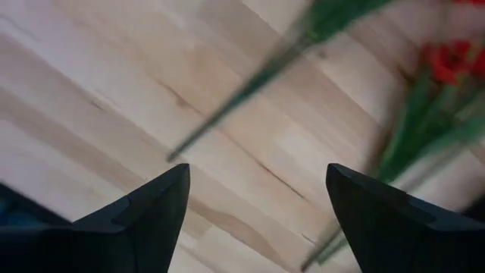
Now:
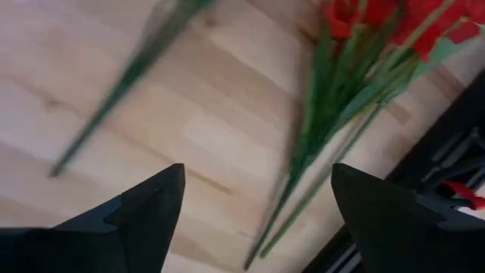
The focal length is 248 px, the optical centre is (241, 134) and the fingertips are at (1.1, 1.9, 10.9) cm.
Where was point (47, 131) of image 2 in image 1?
[173, 125]
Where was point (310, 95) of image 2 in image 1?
[400, 126]
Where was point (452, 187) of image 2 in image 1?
out of view
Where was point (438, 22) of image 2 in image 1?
out of view
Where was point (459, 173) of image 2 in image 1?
out of view
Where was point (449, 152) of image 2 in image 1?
out of view
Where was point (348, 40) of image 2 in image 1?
[448, 85]
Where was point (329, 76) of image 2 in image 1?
[421, 112]
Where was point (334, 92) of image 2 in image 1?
[425, 128]
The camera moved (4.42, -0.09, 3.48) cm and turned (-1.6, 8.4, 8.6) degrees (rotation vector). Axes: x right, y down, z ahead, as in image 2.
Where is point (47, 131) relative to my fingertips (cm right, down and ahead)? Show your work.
Match in image 1: (173, 125)
Lens distortion: small
With the camera's turn undone = (173, 125) rotated by (1.6, -8.4, -8.6) degrees = (131, 131)
Parallax in x = 131 - 47 = 84 px
Pixels from centre = 131 - 241 = -110 px
Depth = (focal length * move right - pixels from centre * move ahead) / parallax = (248 * 4.42 - (-110) * 3.48) / 84 = (1096.16 - (-382.8)) / 84 = 1478.96 / 84 = 17.6 cm
Right of the camera ~ -14.0 cm
Down from the camera ~ -0.2 cm
From the fingertips = (right, down, depth) - fingertips = (-14.0, -0.2, 17.6) - (1.1, 1.9, 10.9) = (-15.1, -2.1, 6.7) cm
Between the fingers? no
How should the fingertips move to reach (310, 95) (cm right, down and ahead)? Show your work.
Match in image 1: (400, 126)
Lens distortion: small
With the camera's turn undone = (400, 126) rotated by (1.6, -8.4, -8.6) degrees = (350, 101)
Parallax in x = 350 - 310 = 40 px
Pixels from centre = 350 - 241 = 109 px
Depth = (focal length * move right - pixels from centre * move ahead) / parallax = (248 * 4.42 - 109 * 3.48) / 40 = (1096.16 - 379.32) / 40 = 716.84 / 40 = 17.9 cm
Right of the camera = (x - centre x) * depth / focal length = (310 - 241) * 17.9 / 248 = 5.0 cm
Down from the camera = (y - centre y) * depth / focal length = (95 - 134) * 17.9 / 248 = -2.8 cm
From the fingertips = (right, down, depth) - fingertips = (5.0, -2.8, 17.9) - (1.1, 1.9, 10.9) = (3.9, -4.7, 7.0) cm
Between the fingers? no
